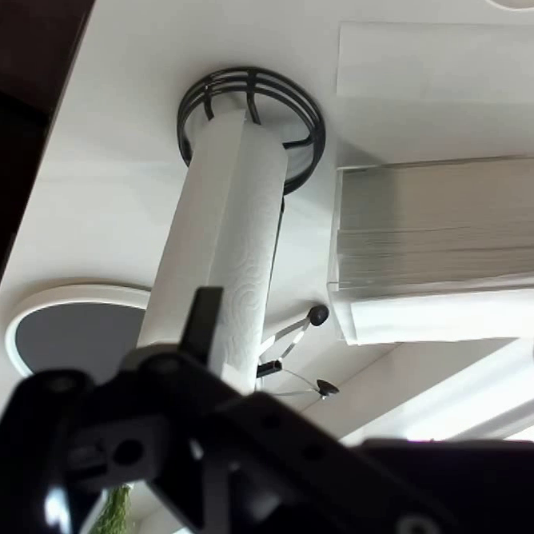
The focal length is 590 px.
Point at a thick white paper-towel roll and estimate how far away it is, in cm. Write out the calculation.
Location: (221, 241)
Endpoints: (169, 231), (272, 259)
Span in the image = √((272 - 169)² + (259 - 231)²) = 107 px
Physical span ≈ 9.1 cm
Depth = focal length × physical span / span in the image = 590 × 9.1 / 107 = 50.2 cm
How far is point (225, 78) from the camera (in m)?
0.594
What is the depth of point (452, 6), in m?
0.527
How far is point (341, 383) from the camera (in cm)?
104.6
